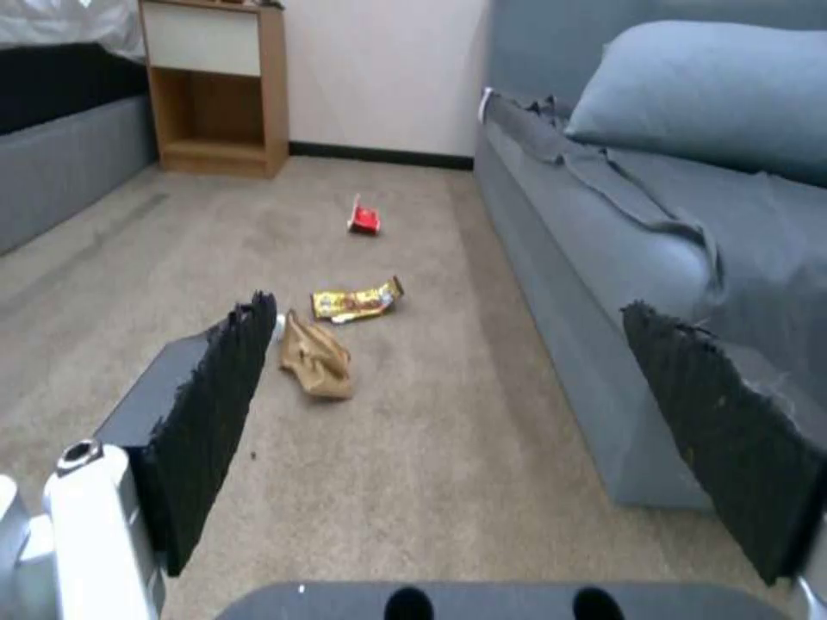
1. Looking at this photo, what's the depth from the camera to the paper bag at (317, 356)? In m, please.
0.708 m
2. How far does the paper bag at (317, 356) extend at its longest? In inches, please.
6.5 in
